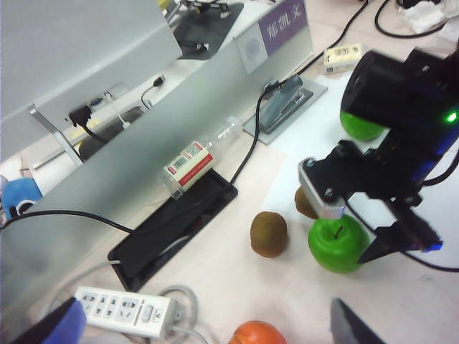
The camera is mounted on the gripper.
The kiwi seen at column 268, row 228, left or right of the fingertips, and how much (inches)?
=> 2.2 right
Is the kiwi seen at column 268, row 228 beyond where the jaws end up after a 30 inches advance along their pointing direction?
=> Nope
